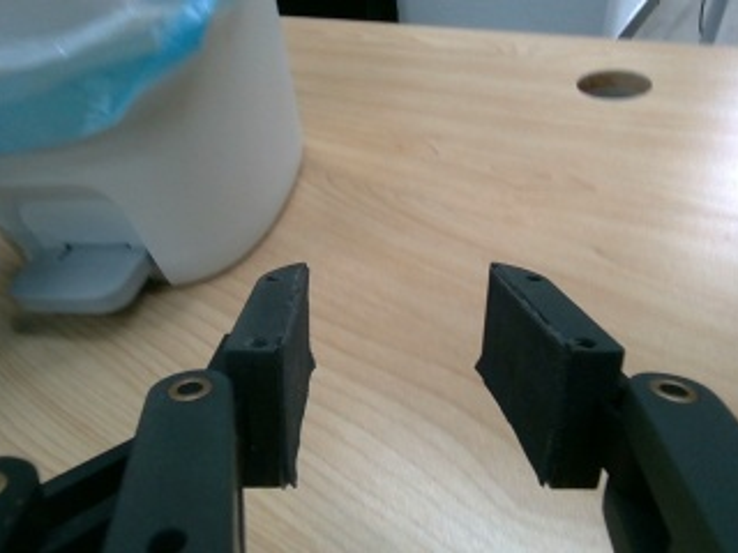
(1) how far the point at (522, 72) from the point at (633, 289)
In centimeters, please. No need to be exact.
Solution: Roughly 24 cm
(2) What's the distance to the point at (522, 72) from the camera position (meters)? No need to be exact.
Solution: Roughly 0.40 m
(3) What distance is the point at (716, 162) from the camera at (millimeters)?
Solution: Roughly 286 mm
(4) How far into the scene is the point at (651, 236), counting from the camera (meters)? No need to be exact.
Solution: Roughly 0.25 m
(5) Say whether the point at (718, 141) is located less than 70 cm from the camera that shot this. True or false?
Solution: True
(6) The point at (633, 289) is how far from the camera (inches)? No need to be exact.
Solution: Roughly 9 in
